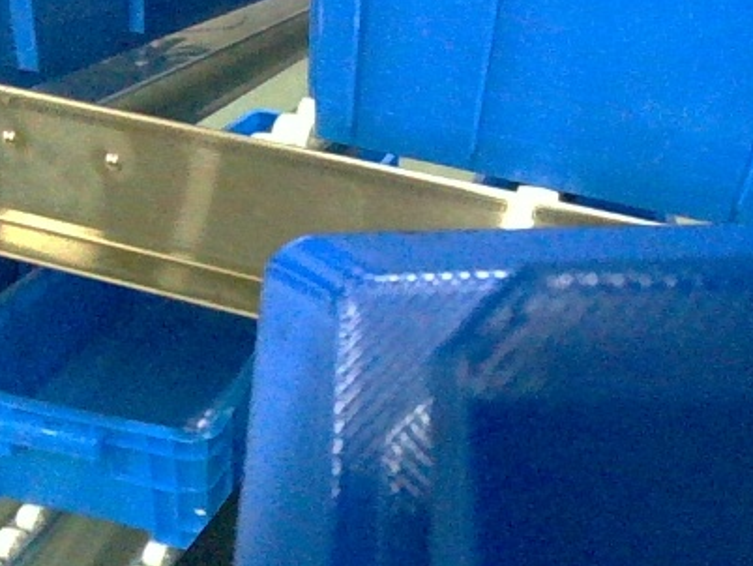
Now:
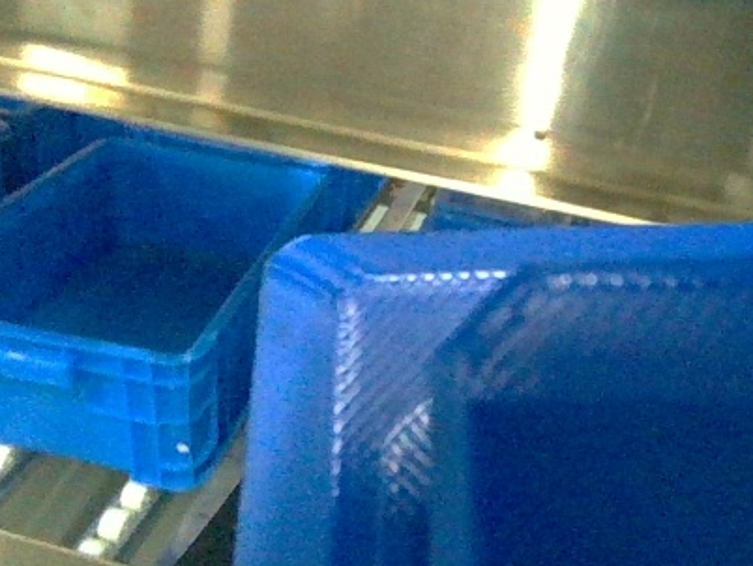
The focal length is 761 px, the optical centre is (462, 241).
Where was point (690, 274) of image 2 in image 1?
on the gripper
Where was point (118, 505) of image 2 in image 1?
[141, 563]
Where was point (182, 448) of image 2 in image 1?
[200, 512]
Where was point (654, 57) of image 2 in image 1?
hidden
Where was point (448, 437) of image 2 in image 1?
on the gripper
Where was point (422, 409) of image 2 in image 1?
on the gripper
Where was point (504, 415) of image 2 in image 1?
on the gripper
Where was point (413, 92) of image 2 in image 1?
hidden
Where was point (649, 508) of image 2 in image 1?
on the gripper
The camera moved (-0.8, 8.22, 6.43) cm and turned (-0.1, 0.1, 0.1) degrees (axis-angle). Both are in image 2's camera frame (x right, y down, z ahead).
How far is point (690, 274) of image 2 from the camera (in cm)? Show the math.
Match in image 1: it moves with the camera, so can't triangulate
Depth ~ 8.0 cm
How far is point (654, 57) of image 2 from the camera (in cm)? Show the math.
Match in image 1: hidden, so can't triangulate
Depth ~ 27.3 cm
